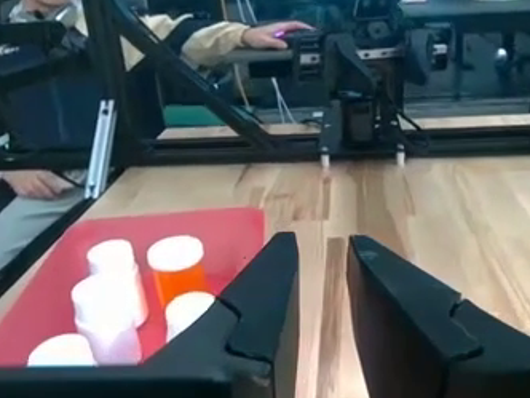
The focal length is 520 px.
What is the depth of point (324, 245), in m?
0.549
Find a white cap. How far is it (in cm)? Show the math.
Position in the image: (74, 354)
Edge pixels: (35, 350), (90, 350)
Apparent size = 90 − 35 = 55 px
True size ≈ 3.2 cm
Depth = focal length × true size ÷ apparent size = 520 × 3.2 ÷ 55 = 30.3 cm
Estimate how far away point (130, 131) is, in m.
0.778
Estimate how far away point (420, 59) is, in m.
0.542
